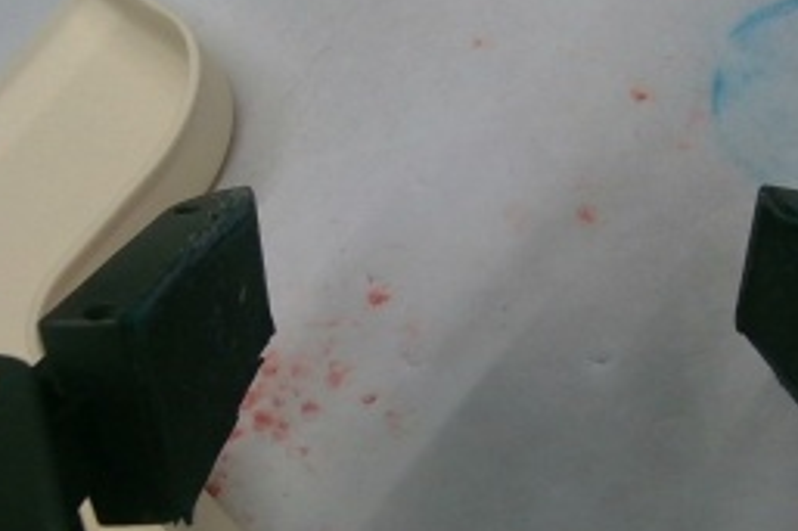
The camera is 12 cm above the table.
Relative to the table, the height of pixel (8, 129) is 0 cm.
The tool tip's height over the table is 3 cm.
